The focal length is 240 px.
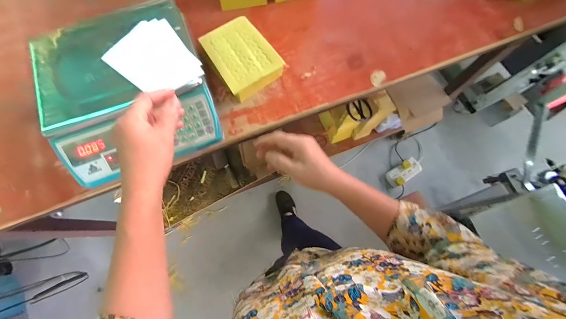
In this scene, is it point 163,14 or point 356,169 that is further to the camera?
point 356,169

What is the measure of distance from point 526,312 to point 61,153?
2.194 ft

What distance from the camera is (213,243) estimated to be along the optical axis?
131.8 centimetres

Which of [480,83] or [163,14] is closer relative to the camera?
[163,14]

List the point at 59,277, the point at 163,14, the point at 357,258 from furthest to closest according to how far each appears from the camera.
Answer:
the point at 59,277 → the point at 163,14 → the point at 357,258

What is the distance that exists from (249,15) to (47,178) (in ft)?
1.955

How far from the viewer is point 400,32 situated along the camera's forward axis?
592 mm

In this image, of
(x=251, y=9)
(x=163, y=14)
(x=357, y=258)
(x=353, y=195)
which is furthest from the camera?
(x=251, y=9)

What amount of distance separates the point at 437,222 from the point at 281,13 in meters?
0.578

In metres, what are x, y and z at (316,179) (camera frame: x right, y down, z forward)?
(0.049, 0.029, 0.357)

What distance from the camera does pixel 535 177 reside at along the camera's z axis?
900mm

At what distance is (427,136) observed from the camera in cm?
147.4

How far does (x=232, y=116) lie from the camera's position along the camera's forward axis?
1.783ft

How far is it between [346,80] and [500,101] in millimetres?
1453

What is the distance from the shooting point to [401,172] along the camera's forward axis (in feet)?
4.515

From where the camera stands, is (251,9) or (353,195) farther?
(251,9)

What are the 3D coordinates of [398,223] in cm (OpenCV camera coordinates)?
(18.0, 10.0, 37.5)

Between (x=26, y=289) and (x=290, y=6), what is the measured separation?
1459mm

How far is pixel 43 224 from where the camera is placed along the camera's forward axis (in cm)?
65.8

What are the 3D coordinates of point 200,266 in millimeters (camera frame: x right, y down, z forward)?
(-436, 568, 1282)

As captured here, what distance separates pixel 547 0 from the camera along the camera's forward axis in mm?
648

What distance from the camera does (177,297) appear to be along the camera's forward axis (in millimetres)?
1203

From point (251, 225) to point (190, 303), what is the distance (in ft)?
1.579
